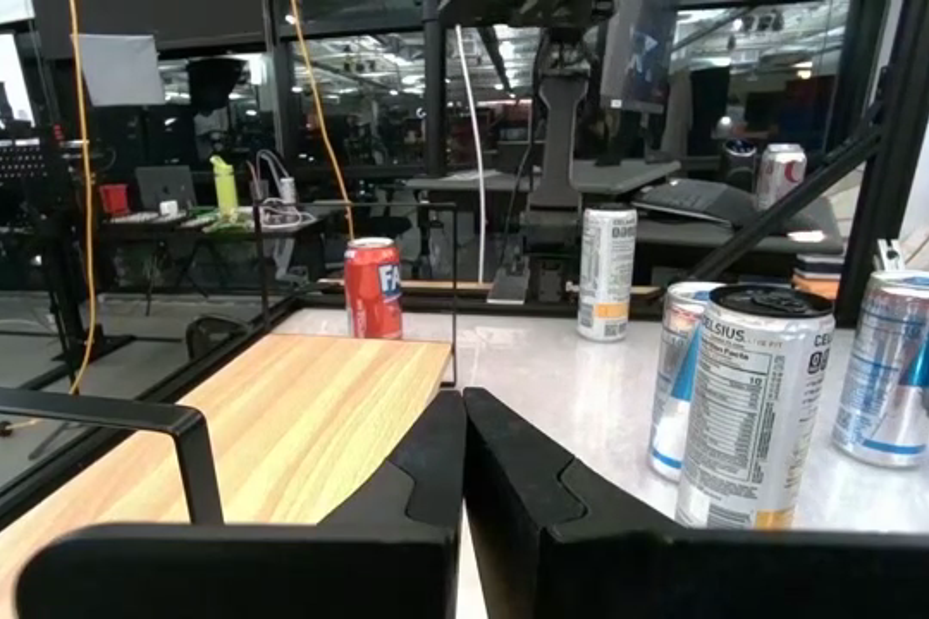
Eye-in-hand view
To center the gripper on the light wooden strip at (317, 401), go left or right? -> Left.
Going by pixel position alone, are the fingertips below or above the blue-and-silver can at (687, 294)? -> Below.
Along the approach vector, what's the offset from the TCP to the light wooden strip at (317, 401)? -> 28.6 centimetres.
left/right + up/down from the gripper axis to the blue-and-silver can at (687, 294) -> 17.9 centimetres to the right; 5.9 centimetres down.
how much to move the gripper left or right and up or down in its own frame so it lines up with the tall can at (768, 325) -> 15.8 centimetres to the right; 3.6 centimetres down.
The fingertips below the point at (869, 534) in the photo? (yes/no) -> No.
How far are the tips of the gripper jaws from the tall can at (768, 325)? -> 21.6 centimetres.
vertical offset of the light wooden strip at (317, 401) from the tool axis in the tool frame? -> 15.5 centimetres down.
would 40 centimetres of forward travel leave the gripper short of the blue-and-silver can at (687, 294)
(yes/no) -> No.
